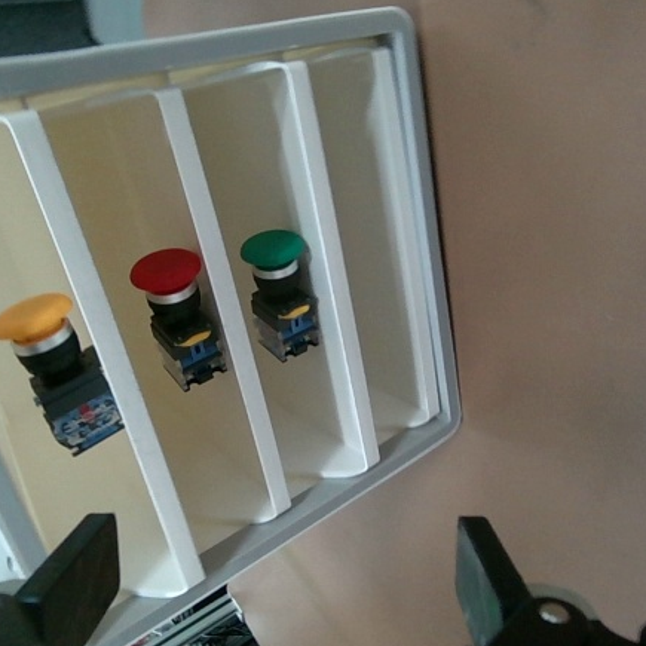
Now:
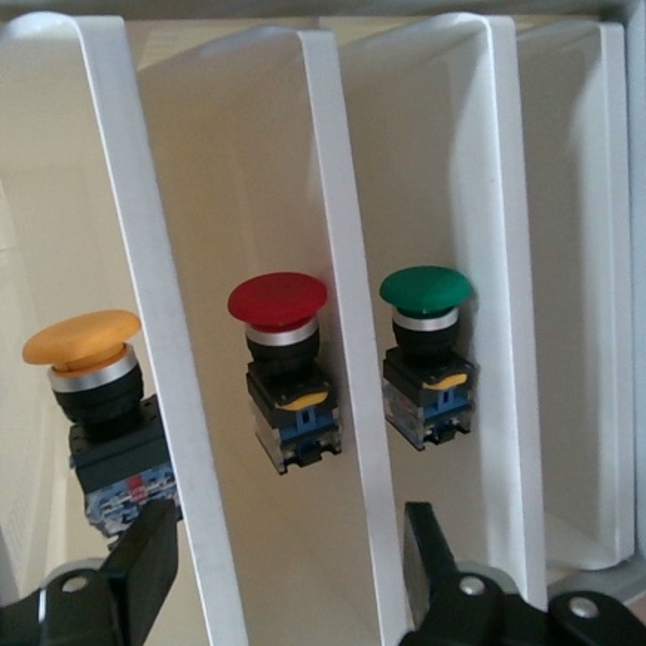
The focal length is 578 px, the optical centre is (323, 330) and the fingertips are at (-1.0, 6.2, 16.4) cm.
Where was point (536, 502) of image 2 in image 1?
[362, 387]
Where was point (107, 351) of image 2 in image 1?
[53, 325]
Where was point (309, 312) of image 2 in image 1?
[189, 278]
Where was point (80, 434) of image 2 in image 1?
[40, 382]
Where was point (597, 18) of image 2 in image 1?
[370, 43]
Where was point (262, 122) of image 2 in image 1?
[135, 139]
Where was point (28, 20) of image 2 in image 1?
out of view
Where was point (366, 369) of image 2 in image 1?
[232, 313]
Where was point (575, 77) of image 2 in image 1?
[362, 86]
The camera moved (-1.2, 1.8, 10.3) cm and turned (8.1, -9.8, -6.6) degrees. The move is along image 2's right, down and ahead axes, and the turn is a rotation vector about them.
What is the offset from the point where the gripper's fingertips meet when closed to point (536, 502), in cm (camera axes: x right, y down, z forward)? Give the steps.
Same point in image 1: (362, 387)
Lens distortion: small
Corrected for the turn = (362, 387) rotated by (-8.1, 9.8, 6.6) degrees = (454, 484)
Parallax in x = 454 - 536 = -82 px
Pixels from centre = 454 - 323 = 131 px
Depth = (focal length * move right - pixels from centre * move ahead) / parallax = (578 * (-1.2) - 131 * 10.3) / (-82) = (-693.6 - 1349.3) / (-82) = -2042.9 / (-82) = 24.9 cm
Right of the camera = (x - centre x) * depth / focal length = (536 - 323) * 24.9 / 578 = 9.2 cm
Down from the camera = (y - centre y) * depth / focal length = (502 - 330) * 24.9 / 578 = 7.4 cm
From the fingertips = (right, down, depth) - fingertips = (9.2, 7.4, 24.9) - (-1.0, 6.2, 16.4) = (10.2, 1.2, 8.5) cm
Between the fingers? no
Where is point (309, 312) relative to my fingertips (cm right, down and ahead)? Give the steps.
Same point in image 1: (189, 278)
Lens distortion: small
Corrected for the turn = (189, 278) rotated by (-8.1, 9.8, 6.6) degrees = (292, 351)
Parallax in y = 351 - 312 = 39 px
Pixels from centre = 351 - 330 = 21 px
Depth = (focal length * move down - pixels from centre * move ahead) / parallax = (578 * 1.8 - 21 * 10.3) / 39 = (1040.4 - 216.3) / 39 = 824.1 / 39 = 21.1 cm
Right of the camera = (x - centre x) * depth / focal length = (309 - 323) * 21.1 / 578 = -0.5 cm
Down from the camera = (y - centre y) * depth / focal length = (312 - 330) * 21.1 / 578 = -0.7 cm
From the fingertips = (right, down, depth) - fingertips = (-0.5, -0.7, 21.1) - (-1.0, 6.2, 16.4) = (0.5, -6.9, 4.7) cm
Between the fingers? no
